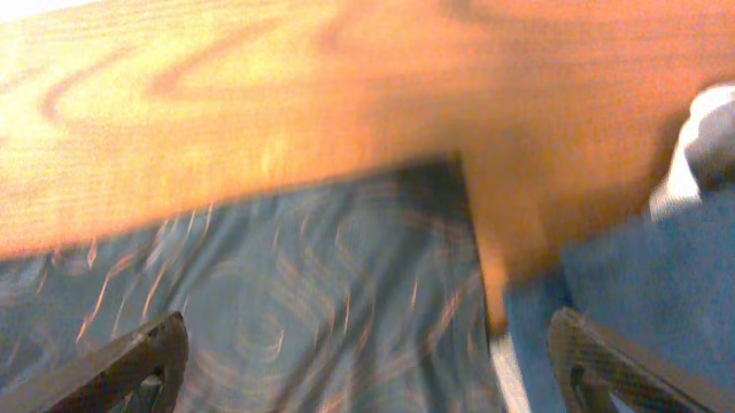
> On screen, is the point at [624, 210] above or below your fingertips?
above
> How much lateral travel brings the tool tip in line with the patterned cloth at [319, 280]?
left by 0.028 metres
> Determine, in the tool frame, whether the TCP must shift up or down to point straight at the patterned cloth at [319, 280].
down
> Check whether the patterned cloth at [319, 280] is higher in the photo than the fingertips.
yes
